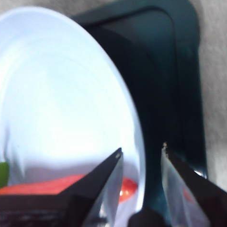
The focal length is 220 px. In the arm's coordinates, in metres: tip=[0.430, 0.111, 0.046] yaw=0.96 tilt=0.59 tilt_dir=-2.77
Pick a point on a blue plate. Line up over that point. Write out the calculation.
Blue plate: pixel (58, 93)
Going straight down, the gripper lands at: (144, 162)
Error right in the image ≈ -0.087 m
Error up in the image ≈ 0.040 m
Image right, in the arm's axes = (cos(yaw), sin(yaw)) = (cos(0.96), sin(0.96)) = (0.574, 0.819)
Image up, in the arm's axes = (-sin(yaw), cos(yaw)) = (-0.819, 0.574)
Move = error right × image right + error up × image up = -0.087 × (0.574, 0.819) + 0.040 × (-0.819, 0.574) = (-0.083, -0.048) m
New position = tip + move = (0.430, 0.111) + (-0.083, -0.048) = (0.347, 0.063) m
Distance to move = √((-0.083)² + (-0.048)²) = 0.096 m
Lined up before the move (within 0.02 m)? 0.096 ≥ 0.02, so no
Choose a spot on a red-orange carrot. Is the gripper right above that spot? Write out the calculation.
Red-orange carrot: pixel (58, 186)
Going straight down, the gripper lands at: (144, 162)
Error right in the image ≈ -0.067 m
Error up in the image ≈ -0.026 m
Image right, in the arm's axes = (cos(yaw), sin(yaw)) = (cos(0.96), sin(0.96)) = (0.574, 0.819)
Image up, in the arm's axes = (-sin(yaw), cos(yaw)) = (-0.819, 0.574)
Move = error right × image right + error up × image up = -0.067 × (0.574, 0.819) + (-0.026) × (-0.819, 0.574) = (-0.017, -0.070) m
New position = tip + move = (0.430, 0.111) + (-0.017, -0.070) = (0.413, 0.041) m
Distance to move = √((-0.017)² + (-0.070)²) = 0.072 m
Lined up (within 0.02 m)? 0.072 ≥ 0.02, so no
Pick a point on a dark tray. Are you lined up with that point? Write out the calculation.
Dark tray: pixel (172, 69)
Going straight down, the gripper lands at: (144, 162)
Error right in the image ≈ 0.009 m
Error up in the image ≈ 0.055 m
Image right, in the arm's axes = (cos(yaw), sin(yaw)) = (cos(0.96), sin(0.96)) = (0.574, 0.819)
Image up, in the arm's axes = (-sin(yaw), cos(yaw)) = (-0.819, 0.574)
Move = error right × image right + error up × image up = 0.009 × (0.574, 0.819) + 0.055 × (-0.819, 0.574) = (-0.040, 0.039) m
New position = tip + move = (0.430, 0.111) + (-0.040, 0.039) = (0.390, 0.150) m
Distance to move = √((-0.040)² + 0.039²) = 0.056 m
Lined up (within 0.02 m)? 0.056 ≥ 0.02, so no
